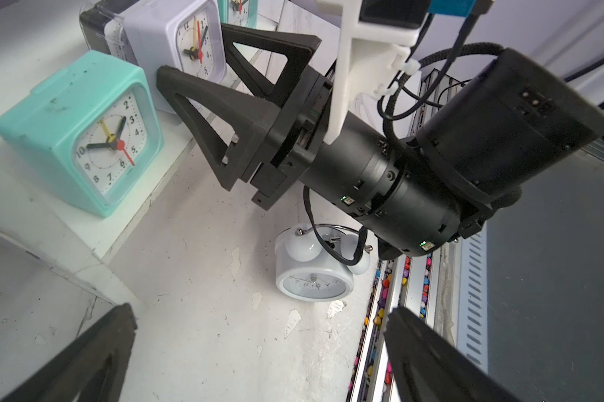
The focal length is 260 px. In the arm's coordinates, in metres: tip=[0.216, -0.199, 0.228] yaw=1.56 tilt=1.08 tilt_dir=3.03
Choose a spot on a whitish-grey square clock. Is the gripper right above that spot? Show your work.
Whitish-grey square clock: at (176, 30)
Spot straight below the gripper: (226, 350)
Gap right in the image ~ -0.054 m
Gap up in the image ~ 0.133 m
Image right, in the arm's axes = (cos(yaw), sin(yaw)) = (cos(1.56), sin(1.56)) = (0.011, 1.000)
Image up, in the arm's axes = (-sin(yaw), cos(yaw)) = (-1.000, 0.011)
Move = gap right * image right + gap up * image up = -0.054 * (0.011, 1.000) + 0.133 * (-1.000, 0.011) = (-0.134, -0.053) m
Target = tip + move = (0.216, -0.199) + (-0.134, -0.053) = (0.082, -0.252) m
Distance to move = sqrt((-0.134)**2 + (-0.053)**2) = 0.144 m
Lined up (within 0.02 m)? 0.144 >= 0.02, so no
